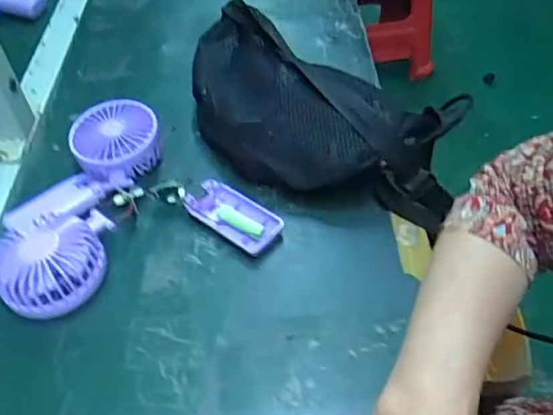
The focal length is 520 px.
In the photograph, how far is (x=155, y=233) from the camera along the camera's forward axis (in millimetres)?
494

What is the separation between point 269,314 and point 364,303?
3.13 inches

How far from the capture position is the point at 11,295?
418 millimetres

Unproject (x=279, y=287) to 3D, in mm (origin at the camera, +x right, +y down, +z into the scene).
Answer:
(2, 69, 452)

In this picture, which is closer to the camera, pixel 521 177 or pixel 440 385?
pixel 440 385

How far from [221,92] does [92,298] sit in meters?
0.260

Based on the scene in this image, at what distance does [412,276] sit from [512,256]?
11.3cm

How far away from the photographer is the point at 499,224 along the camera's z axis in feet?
1.135

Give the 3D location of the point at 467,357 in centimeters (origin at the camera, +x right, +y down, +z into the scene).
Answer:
(10.9, 8.6, 29.7)

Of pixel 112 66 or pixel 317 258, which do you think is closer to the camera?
pixel 317 258

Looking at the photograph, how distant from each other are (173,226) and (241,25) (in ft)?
0.842

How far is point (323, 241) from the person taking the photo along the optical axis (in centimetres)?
48.4

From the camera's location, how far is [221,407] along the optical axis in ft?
1.243

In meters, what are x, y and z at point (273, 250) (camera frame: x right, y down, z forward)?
(-0.002, 0.039, 0.476)

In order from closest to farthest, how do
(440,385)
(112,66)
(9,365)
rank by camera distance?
(440,385) < (9,365) < (112,66)

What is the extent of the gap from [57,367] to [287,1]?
60.8 cm

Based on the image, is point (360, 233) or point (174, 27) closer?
point (360, 233)

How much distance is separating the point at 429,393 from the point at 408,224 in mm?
216

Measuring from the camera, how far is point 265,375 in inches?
15.52

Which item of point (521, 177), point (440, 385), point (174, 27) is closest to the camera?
point (440, 385)

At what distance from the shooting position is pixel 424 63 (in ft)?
6.506

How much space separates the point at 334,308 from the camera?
0.434 m

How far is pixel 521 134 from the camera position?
1837 mm
